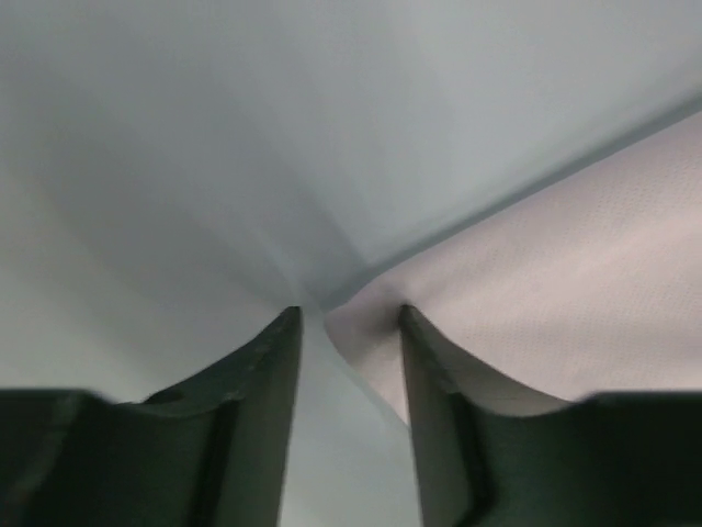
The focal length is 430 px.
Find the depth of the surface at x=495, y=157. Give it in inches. roughly 4.8 inches
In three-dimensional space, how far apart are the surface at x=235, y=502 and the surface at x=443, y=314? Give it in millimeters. roughly 95 millimeters
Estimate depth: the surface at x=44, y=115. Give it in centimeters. roughly 12.1 centimeters
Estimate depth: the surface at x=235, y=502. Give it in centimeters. roughly 7.0 centimeters
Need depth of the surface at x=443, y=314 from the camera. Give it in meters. roughly 0.148 meters
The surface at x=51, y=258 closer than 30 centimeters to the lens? yes
